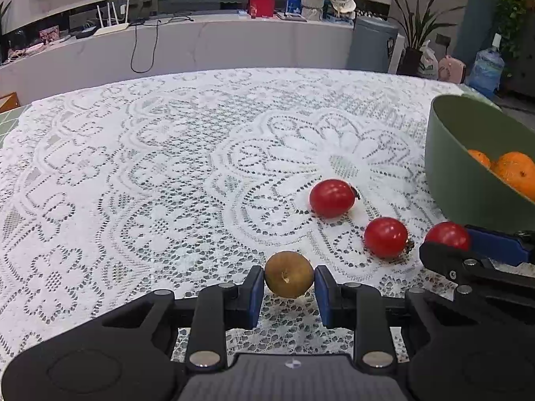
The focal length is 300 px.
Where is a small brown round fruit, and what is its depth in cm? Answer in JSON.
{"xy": [289, 274], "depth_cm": 14.4}
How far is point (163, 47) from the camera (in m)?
1.311
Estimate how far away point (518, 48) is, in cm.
181.6
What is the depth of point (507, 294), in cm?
10.0
